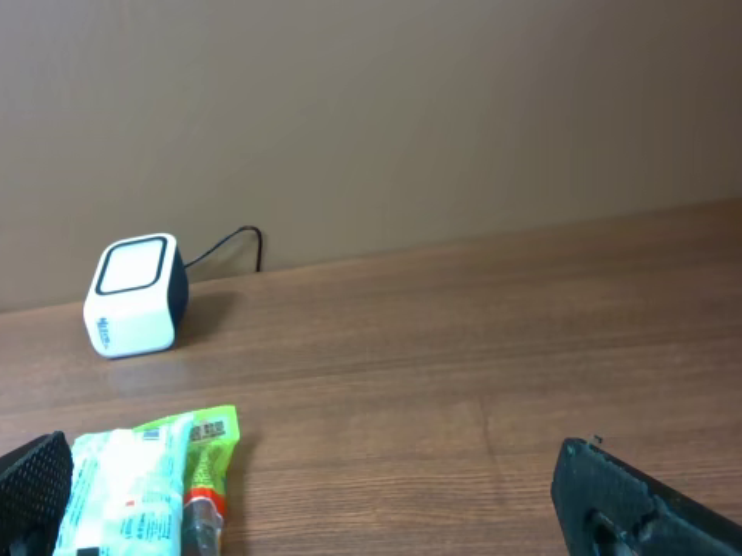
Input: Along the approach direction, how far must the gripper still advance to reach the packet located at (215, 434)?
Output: 197 millimeters
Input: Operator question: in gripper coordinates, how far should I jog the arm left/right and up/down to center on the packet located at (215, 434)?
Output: left by 68 millimeters, down by 172 millimeters
